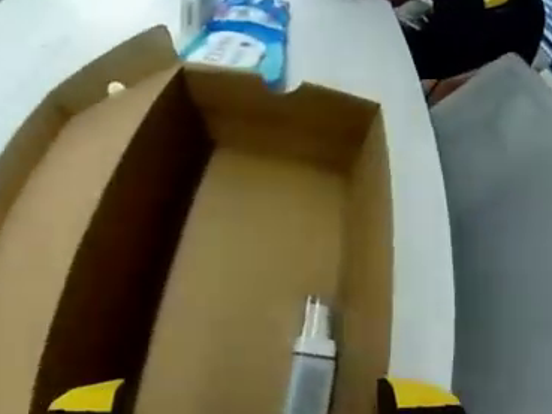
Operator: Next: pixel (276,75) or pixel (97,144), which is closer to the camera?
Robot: The closer one is pixel (97,144).
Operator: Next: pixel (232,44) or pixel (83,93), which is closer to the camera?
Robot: The closer one is pixel (83,93).
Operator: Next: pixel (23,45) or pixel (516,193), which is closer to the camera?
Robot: The closer one is pixel (516,193).
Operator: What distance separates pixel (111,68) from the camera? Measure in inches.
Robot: Roughly 8.9 in.
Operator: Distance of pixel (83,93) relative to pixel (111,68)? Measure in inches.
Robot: My estimate is 1.9 in.
